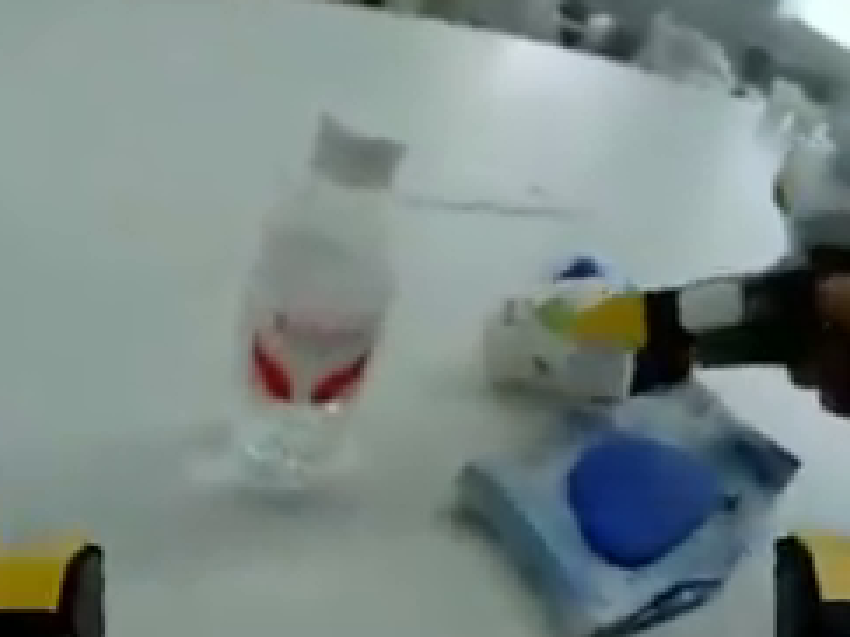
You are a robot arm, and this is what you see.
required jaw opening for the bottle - 5.2 cm
